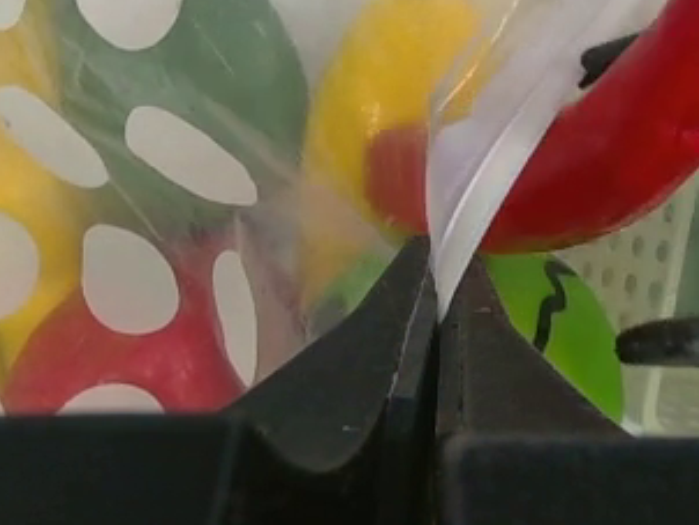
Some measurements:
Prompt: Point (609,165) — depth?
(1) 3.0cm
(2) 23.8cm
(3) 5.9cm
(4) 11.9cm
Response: 4

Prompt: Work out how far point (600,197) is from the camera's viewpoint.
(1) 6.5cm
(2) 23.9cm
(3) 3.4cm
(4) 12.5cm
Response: 4

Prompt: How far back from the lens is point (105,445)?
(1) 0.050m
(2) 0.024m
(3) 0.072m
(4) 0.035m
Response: 4

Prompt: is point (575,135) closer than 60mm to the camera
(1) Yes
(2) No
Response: 2

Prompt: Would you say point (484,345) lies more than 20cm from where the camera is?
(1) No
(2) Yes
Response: 1

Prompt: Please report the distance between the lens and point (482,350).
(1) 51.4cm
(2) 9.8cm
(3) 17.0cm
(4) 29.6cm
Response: 2

